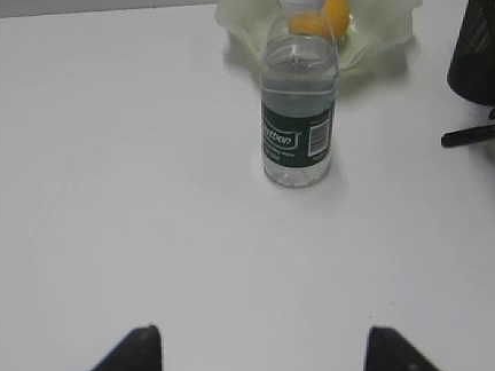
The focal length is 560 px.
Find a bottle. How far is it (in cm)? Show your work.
Pixel: (300, 54)
Opposite edges: (261, 75), (337, 75)
Size in the image = 337 - 261 = 76 px
True size ≈ 5.5 cm
Depth = focal length · true size / size in the image = 560 · 5.5 / 76 = 40.5 cm
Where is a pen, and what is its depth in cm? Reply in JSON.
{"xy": [466, 136], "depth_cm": 50.9}
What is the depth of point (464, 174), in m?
0.49
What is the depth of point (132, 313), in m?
0.40
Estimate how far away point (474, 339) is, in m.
0.38
